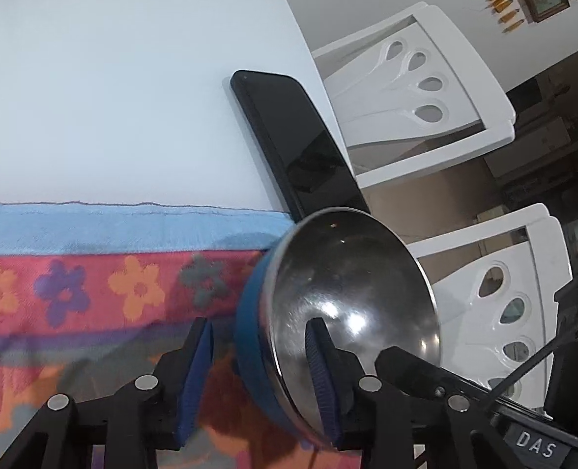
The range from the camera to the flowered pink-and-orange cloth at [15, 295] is 0.094 m.
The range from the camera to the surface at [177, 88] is 0.197 m.
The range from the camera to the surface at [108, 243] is 0.131 m.
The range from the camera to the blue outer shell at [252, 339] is 0.110 m.
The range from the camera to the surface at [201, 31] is 0.237 m.
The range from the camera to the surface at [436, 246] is 0.451 m.
